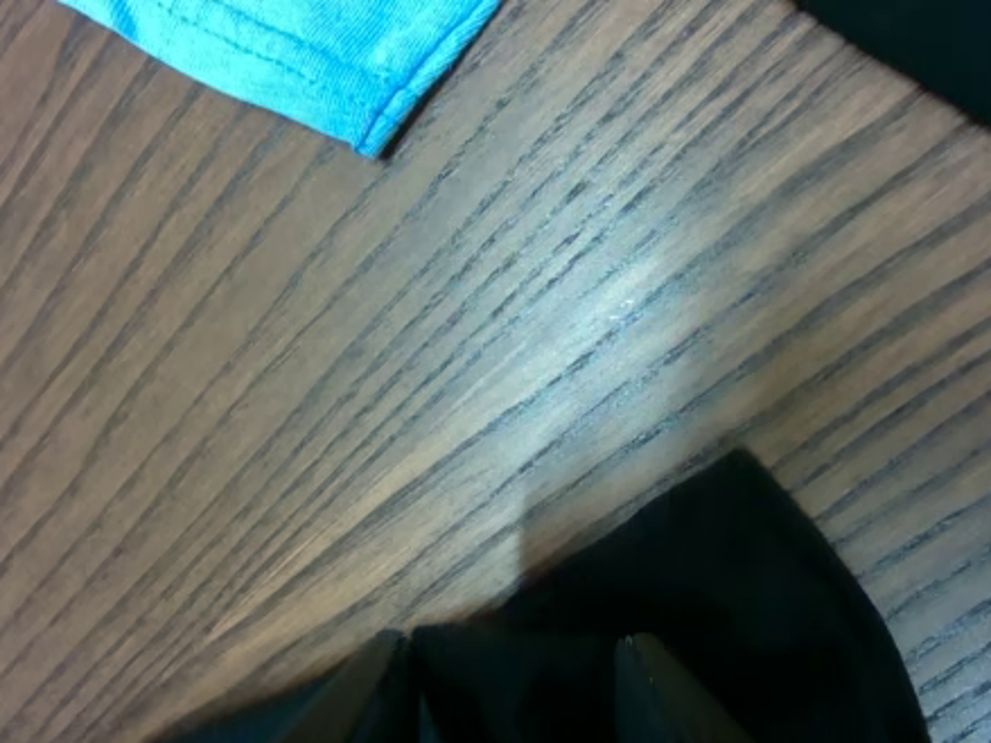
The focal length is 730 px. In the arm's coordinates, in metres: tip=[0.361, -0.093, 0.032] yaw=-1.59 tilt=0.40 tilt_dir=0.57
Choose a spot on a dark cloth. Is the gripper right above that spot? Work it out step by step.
Dark cloth: pixel (716, 574)
Going straight down, the gripper lands at: (563, 574)
Offset right in the picture ≈ 0.027 m
Offset up in the picture ≈ 0.003 m
Picture right, in the arm's axes = (cos(yaw), sin(yaw)) = (cos(-1.59), sin(-1.59)) = (-0.019, -1.000)
Picture up, in the arm's axes = (-sin(yaw), cos(yaw)) = (1.000, -0.019)
Move = offset right × picture right + offset up × picture up = 0.027 × (-0.019, -1.000) + 0.003 × (1.000, -0.019) = (0.002, -0.027) m
Goal = tip + move = (0.361, -0.093) + (0.002, -0.027) = (0.363, -0.120) m
Distance to move = √(0.002² + (-0.027)²) = 0.027 m
Lined up (within 0.02 m)? 0.027 ≥ 0.02, so no
